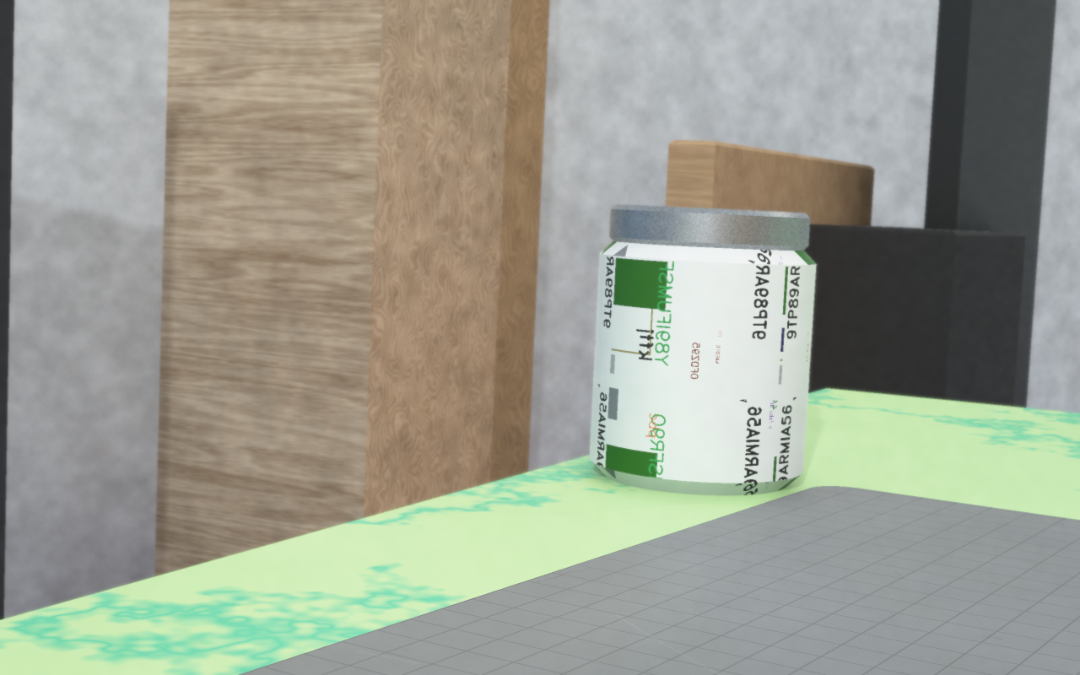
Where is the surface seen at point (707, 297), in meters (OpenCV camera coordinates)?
(0.063, -0.015, 0.583)

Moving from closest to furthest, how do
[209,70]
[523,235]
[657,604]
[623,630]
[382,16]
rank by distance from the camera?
[623,630]
[657,604]
[382,16]
[209,70]
[523,235]

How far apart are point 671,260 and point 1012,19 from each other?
1.471 metres

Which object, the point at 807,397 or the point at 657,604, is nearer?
the point at 657,604

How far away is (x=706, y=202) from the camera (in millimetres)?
1440

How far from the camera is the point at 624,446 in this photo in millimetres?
601

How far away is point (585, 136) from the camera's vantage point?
309.0 cm

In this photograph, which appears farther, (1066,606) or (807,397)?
(807,397)

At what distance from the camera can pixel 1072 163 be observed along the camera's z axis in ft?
11.969

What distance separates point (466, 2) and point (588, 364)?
137.0 cm

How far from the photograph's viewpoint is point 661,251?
1.936ft

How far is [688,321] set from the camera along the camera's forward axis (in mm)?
585

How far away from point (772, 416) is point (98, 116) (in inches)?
90.24

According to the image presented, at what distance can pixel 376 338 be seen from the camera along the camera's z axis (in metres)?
1.752

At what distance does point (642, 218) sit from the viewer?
59.6 centimetres

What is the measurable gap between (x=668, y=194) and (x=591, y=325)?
5.525 feet

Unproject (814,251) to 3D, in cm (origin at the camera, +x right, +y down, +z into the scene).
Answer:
(28.8, -9.0, 162.7)

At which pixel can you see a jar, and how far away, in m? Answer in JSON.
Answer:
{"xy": [703, 349], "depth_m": 0.585}
